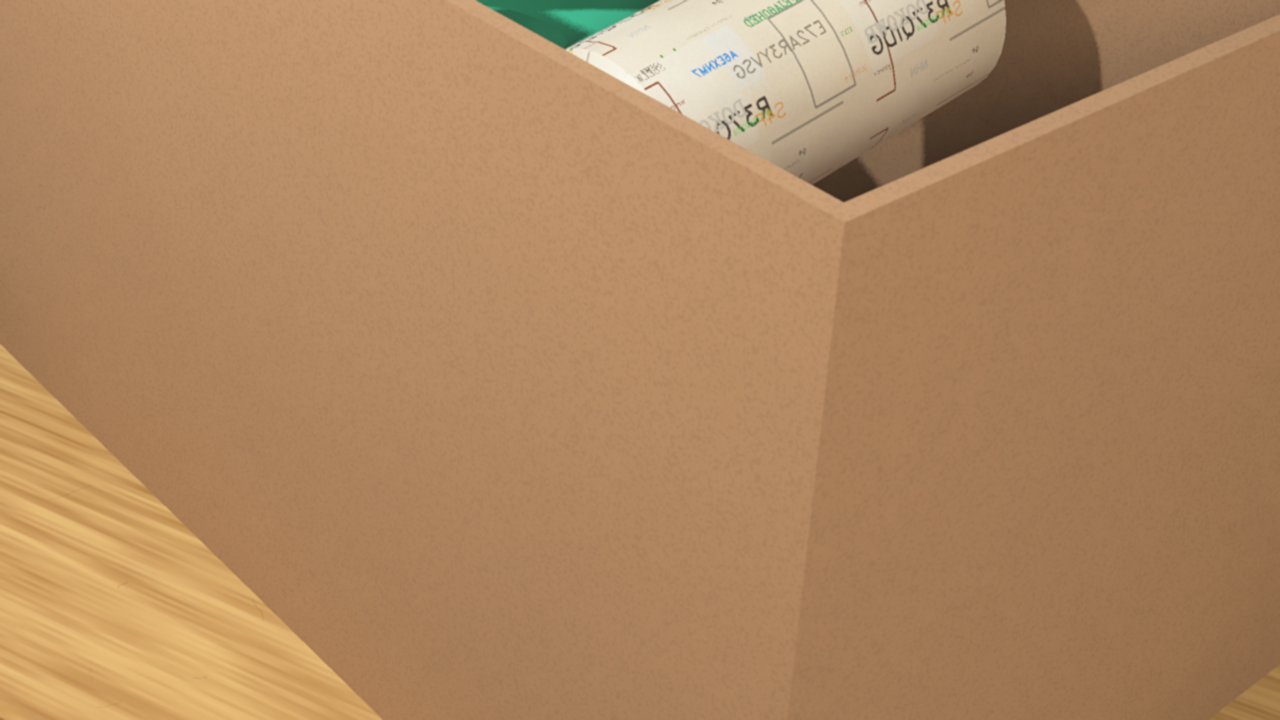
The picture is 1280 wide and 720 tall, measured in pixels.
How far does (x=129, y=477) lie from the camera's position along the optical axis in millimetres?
589

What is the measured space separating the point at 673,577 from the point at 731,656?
0.019m

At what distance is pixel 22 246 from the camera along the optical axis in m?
0.594

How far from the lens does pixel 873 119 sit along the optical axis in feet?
1.706

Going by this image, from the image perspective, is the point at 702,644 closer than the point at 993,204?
No

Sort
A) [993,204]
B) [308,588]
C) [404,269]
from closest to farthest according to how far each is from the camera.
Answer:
[993,204] < [404,269] < [308,588]

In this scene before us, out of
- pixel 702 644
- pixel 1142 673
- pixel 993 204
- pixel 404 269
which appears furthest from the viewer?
pixel 1142 673

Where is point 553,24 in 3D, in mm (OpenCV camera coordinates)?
(-28, -107, 602)

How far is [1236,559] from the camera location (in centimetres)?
47.8

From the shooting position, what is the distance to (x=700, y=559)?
36.2cm

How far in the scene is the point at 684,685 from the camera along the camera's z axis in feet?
1.256

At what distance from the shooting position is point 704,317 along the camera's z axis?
13.16 inches

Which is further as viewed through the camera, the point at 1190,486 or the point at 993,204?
the point at 1190,486

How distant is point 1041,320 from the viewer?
354 millimetres

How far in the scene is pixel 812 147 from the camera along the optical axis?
50.7 centimetres

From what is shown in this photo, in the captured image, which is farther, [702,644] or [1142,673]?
[1142,673]

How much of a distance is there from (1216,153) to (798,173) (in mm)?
156

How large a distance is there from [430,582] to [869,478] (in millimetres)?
152

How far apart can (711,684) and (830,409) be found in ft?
0.266

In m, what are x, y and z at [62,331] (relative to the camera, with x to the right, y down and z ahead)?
(-0.181, -0.009, 0.594)

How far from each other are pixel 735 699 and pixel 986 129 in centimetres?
29.7

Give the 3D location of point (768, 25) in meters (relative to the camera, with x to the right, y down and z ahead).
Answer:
(0.034, -0.088, 0.498)

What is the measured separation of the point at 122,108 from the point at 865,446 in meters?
0.254
